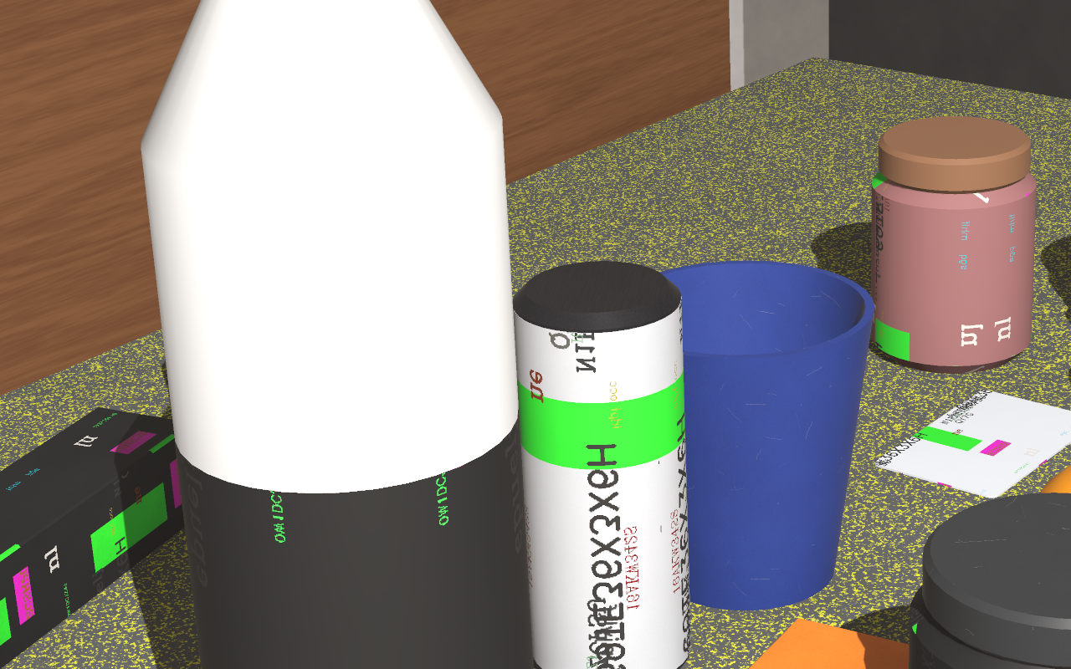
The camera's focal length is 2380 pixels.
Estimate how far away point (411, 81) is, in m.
0.551
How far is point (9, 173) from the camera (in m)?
1.101
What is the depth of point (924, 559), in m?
0.648
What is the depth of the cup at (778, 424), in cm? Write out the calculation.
Physical span: about 12.3 cm
Edges: (764, 260), (795, 602)
Apparent span = sqrt((795 - 764)^2 + (602 - 260)^2) = 343 px
Depth = focal length * physical span / apparent span = 2380 * 12.3 / 343 = 85.3 cm
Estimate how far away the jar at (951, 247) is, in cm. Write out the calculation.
Physical span: about 11.0 cm
Edges: (948, 373), (956, 116)
Apparent span = sqrt((956 - 948)^2 + (373 - 116)^2) = 257 px
Depth = focal length * physical span / apparent span = 2380 * 11.0 / 257 = 101.9 cm
